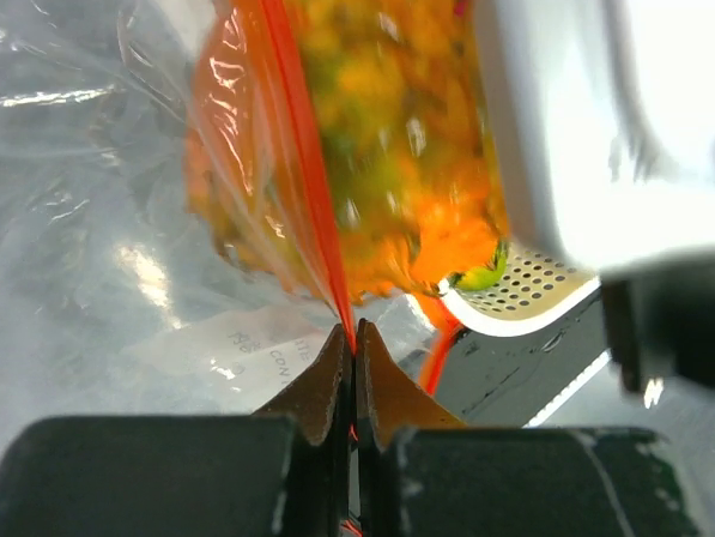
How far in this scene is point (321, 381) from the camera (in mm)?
96

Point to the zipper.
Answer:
(300,151)

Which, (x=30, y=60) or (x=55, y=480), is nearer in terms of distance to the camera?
(x=55, y=480)

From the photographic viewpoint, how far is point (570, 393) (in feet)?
1.48

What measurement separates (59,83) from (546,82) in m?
0.32

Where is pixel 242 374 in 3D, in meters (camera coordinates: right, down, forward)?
(-0.085, 0.078, 0.346)

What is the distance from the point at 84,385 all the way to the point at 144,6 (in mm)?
248

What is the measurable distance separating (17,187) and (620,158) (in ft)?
1.10

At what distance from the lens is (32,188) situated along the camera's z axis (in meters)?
0.29

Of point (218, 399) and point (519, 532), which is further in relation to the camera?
point (218, 399)

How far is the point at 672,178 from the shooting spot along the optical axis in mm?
49

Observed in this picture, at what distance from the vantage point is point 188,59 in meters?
0.30

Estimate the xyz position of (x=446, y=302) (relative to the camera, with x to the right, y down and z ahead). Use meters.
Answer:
(0.055, 0.021, 0.292)

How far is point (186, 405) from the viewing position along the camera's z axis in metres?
0.34

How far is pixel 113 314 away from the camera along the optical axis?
1.024 ft

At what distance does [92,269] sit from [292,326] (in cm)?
14.0

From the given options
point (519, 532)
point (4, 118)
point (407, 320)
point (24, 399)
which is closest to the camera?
point (519, 532)

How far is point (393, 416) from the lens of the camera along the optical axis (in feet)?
0.26
